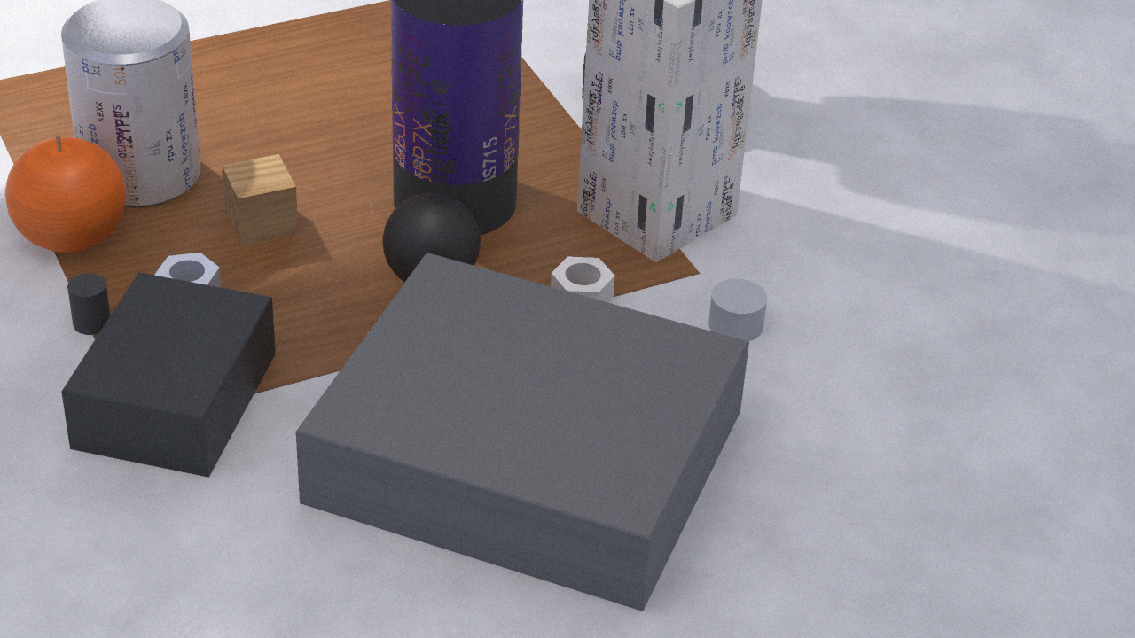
In the actual world, the cylinder @ column 738, row 309 is how far from the block @ column 260, row 199?
289 millimetres
camera to the block @ column 260, row 199 distance pls
1231 millimetres
Say the depth of the cylinder @ column 738, row 309.
1187 millimetres
Depth reading at the can @ column 136, row 94?
1215 millimetres
Please estimate how far the spot at pixel column 704, row 283 lies from the cap @ column 89, row 303.
356 millimetres
Work out how far the spot at pixel column 189, row 344 is from the camera's viewpoint.
1111 millimetres
